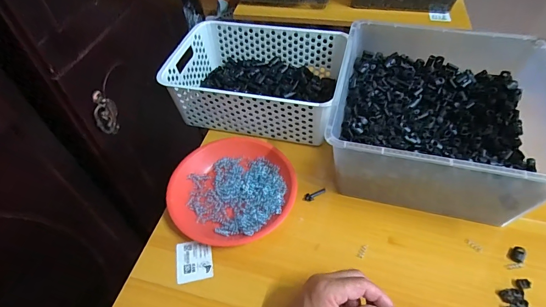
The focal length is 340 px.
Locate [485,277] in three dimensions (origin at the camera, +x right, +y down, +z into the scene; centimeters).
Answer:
(27.6, 16.1, 44.5)

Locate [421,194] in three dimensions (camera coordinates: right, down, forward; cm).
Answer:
(20.9, 5.8, 48.2)

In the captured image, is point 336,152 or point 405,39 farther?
point 405,39

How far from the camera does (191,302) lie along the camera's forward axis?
0.450 metres

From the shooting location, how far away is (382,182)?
0.482 meters

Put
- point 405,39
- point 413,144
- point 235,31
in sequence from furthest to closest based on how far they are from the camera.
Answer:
point 235,31
point 405,39
point 413,144

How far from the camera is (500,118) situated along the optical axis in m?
0.545

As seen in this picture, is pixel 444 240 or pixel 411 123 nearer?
pixel 444 240

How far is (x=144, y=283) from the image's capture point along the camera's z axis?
45.7 centimetres

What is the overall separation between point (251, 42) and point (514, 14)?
7.442 ft

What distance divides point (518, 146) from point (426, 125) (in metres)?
0.132

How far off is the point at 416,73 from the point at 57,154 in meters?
0.620

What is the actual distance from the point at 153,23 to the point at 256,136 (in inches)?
11.09

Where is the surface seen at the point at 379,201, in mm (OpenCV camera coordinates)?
(161, 73, 517)

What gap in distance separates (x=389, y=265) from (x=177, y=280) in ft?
0.945

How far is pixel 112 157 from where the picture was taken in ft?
2.117

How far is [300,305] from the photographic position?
1.235 ft

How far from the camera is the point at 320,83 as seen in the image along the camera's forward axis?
660 mm

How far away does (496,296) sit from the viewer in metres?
0.430

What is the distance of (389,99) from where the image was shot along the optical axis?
1.945ft

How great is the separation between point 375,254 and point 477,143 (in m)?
0.251

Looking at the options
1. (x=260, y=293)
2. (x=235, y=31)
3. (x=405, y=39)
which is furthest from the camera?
(x=235, y=31)

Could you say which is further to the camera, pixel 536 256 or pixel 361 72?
pixel 361 72
